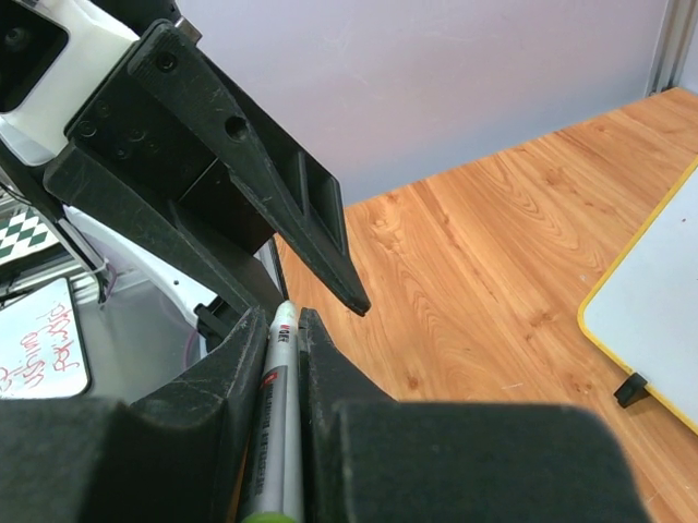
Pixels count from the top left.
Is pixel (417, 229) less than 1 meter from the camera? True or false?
true
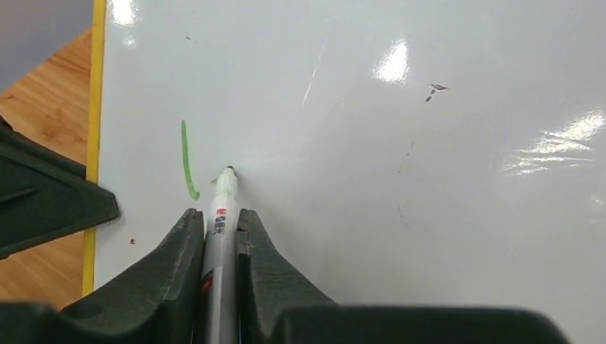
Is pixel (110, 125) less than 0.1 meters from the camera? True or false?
false
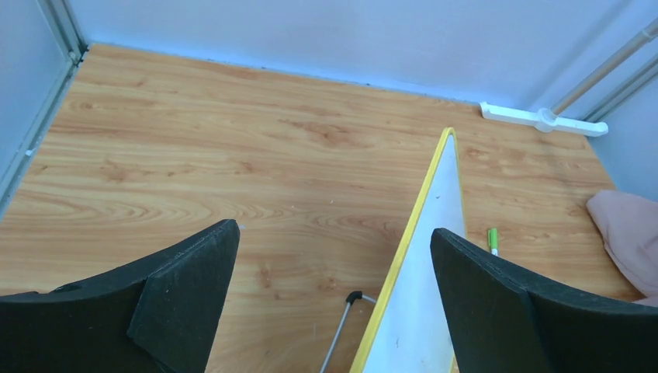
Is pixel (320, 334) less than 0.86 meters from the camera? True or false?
true
